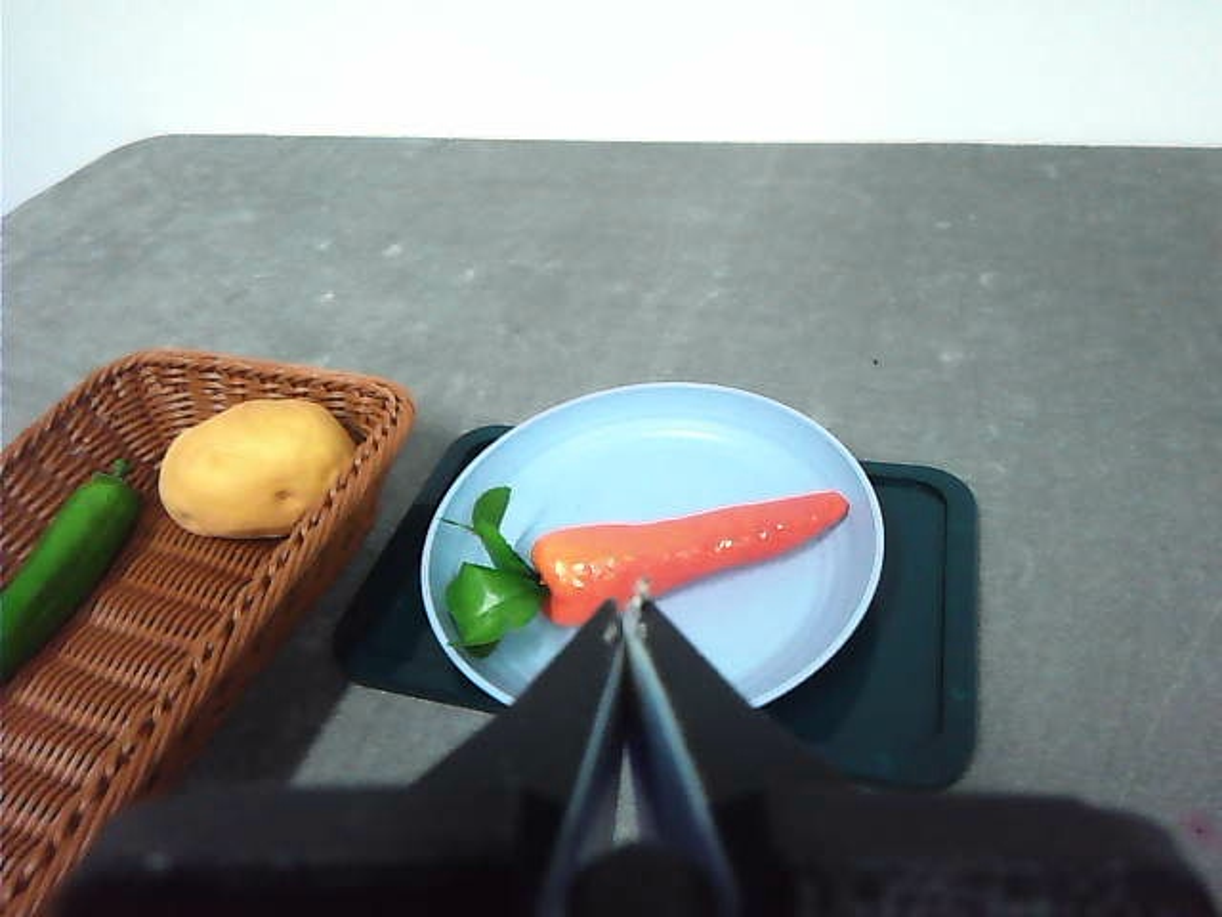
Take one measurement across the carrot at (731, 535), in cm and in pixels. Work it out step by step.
Real span ~ 13.7 cm
Opposite edges: (543, 583), (847, 507)
Span in the image = sqrt((847 - 543)**2 + (583 - 507)**2) = 313 px
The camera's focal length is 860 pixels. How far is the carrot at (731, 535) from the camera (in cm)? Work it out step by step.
Depth = focal length * real span / span in the image = 860 * 13.7 / 313 = 37.6 cm
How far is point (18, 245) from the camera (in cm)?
76.3
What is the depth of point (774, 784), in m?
0.079
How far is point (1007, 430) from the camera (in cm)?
43.5
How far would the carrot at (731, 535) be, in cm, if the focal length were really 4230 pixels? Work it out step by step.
Depth = focal length * real span / span in the image = 4230 * 13.7 / 313 = 185.1 cm
